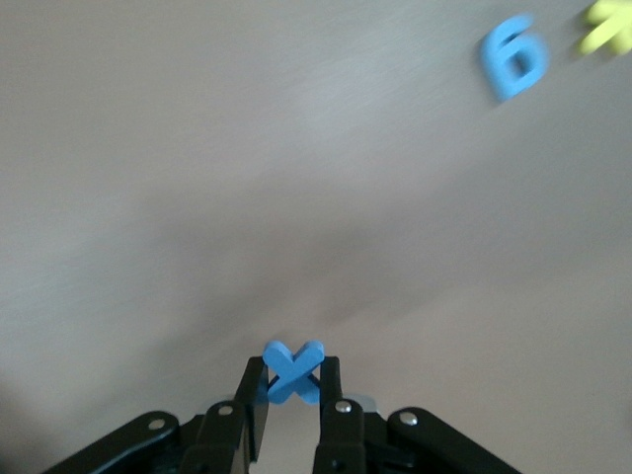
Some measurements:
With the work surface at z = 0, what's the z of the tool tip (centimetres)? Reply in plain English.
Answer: I'd estimate 4.3 cm.
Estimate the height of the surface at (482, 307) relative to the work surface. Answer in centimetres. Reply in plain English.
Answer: Its height is 0.0 cm.
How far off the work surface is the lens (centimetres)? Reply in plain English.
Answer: The camera is at 19.4 cm.
